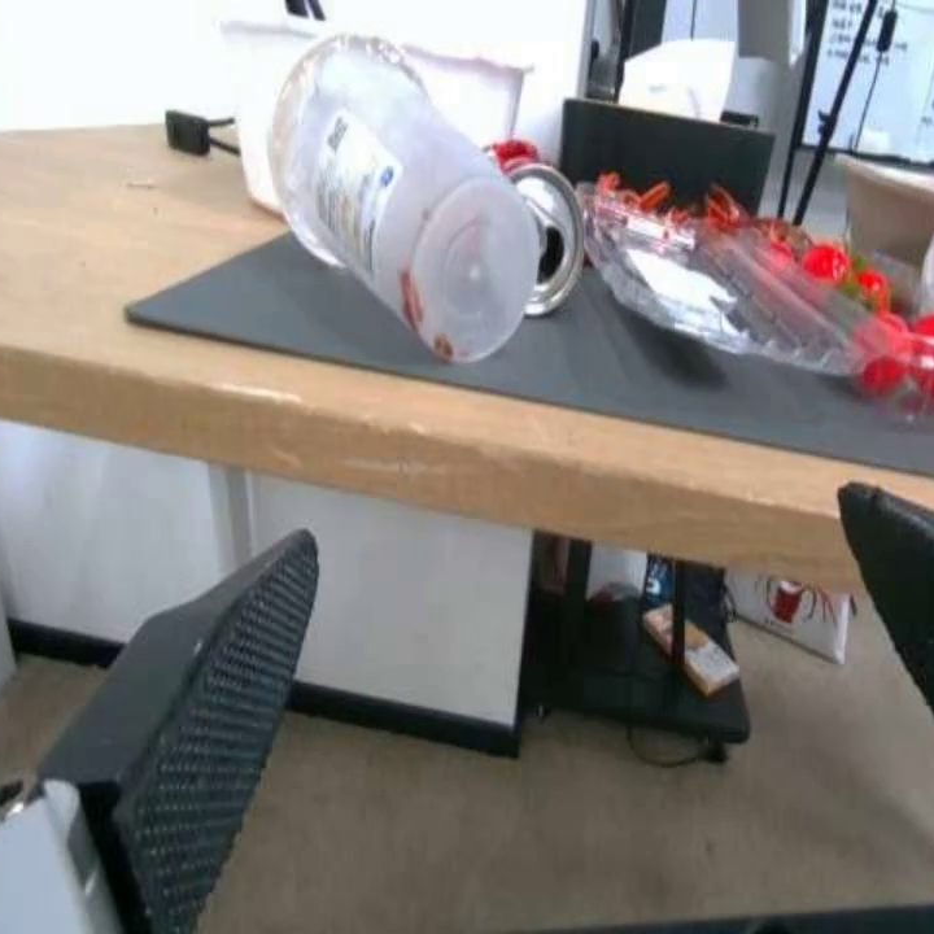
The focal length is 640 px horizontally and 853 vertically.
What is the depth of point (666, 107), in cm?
68.5
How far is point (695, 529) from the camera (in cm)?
19.7
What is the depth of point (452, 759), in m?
1.06
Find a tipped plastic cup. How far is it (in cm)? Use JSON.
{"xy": [398, 196], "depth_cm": 22.5}
